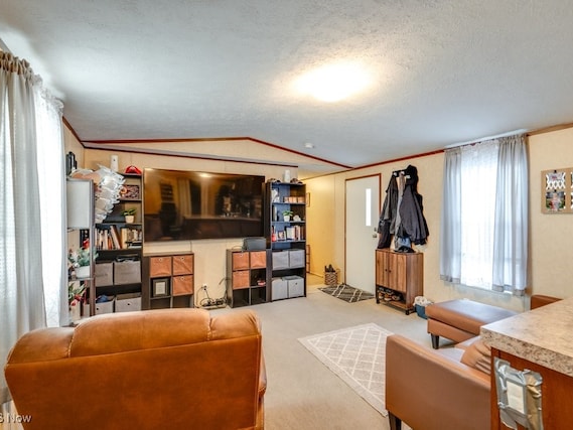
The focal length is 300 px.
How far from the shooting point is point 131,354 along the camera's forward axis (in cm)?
109

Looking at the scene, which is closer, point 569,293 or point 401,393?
point 401,393

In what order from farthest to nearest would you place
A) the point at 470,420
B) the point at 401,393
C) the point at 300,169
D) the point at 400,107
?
the point at 300,169, the point at 400,107, the point at 401,393, the point at 470,420

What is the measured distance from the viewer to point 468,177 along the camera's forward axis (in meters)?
3.55

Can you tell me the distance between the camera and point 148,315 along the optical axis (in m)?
1.19

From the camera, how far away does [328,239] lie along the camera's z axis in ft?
20.5

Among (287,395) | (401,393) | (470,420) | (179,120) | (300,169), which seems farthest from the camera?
(300,169)

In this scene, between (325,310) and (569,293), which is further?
(325,310)

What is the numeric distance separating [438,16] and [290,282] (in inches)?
155

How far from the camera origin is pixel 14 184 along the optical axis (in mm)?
1557

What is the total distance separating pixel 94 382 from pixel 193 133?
3.15 meters

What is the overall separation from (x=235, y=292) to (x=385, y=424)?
312 cm

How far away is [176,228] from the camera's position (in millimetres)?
4215

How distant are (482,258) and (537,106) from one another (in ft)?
5.81

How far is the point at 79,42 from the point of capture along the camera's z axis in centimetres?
165

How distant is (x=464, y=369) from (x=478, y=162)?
111 inches

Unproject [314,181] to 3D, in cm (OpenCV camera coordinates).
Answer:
(66, -76, 673)

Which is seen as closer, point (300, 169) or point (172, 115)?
point (172, 115)

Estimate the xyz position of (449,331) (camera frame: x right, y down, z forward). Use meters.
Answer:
(1.56, 1.11, 2.76)

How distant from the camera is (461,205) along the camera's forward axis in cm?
363

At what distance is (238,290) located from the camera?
15.3 ft

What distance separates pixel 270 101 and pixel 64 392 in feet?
7.93

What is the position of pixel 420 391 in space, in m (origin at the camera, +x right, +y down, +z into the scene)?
(0.73, 0.95, 1.57)
